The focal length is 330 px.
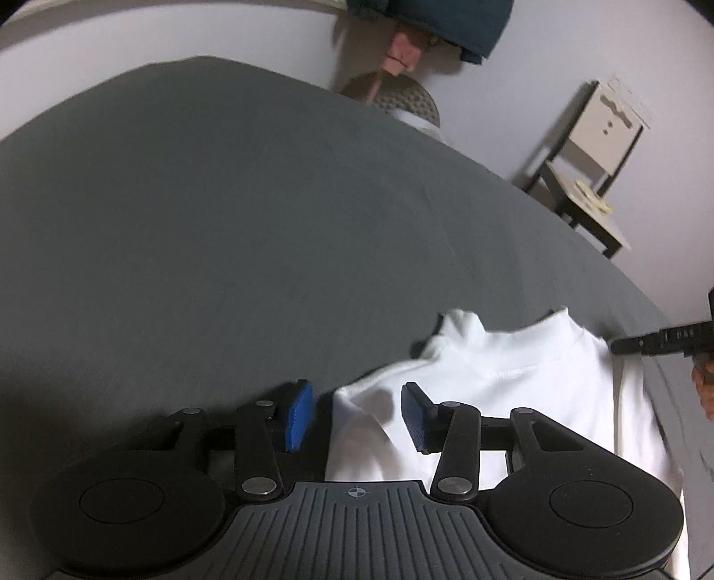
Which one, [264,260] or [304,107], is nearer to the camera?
[264,260]

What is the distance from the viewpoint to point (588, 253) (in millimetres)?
404

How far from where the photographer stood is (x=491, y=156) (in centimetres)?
134.3

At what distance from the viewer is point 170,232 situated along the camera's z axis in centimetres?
15.0

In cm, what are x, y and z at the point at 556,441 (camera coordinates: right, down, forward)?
(5.6, 3.7, 7.6)

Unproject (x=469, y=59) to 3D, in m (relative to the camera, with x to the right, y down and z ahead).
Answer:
(0.434, -0.966, 0.975)

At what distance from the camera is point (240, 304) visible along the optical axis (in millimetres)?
144

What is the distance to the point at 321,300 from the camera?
0.536ft

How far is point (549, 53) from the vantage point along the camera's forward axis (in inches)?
36.26

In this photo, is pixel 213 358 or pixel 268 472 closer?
pixel 268 472

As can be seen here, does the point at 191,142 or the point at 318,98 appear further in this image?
the point at 318,98

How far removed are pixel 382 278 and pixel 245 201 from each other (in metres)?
0.094

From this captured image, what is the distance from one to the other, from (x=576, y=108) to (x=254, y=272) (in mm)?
1606

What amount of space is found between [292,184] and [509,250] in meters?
0.198

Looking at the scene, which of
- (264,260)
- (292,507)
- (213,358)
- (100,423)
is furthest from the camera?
(264,260)

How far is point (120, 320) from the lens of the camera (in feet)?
0.376

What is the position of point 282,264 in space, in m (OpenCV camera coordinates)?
(-0.038, -0.022, 0.167)

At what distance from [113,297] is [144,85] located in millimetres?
280

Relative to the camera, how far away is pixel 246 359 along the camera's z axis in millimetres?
130

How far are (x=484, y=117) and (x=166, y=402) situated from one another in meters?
1.565

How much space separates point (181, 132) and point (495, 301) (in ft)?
0.873

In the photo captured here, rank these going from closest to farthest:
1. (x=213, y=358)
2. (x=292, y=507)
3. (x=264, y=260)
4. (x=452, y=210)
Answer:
(x=292, y=507) < (x=213, y=358) < (x=264, y=260) < (x=452, y=210)

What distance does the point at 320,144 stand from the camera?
0.263 metres
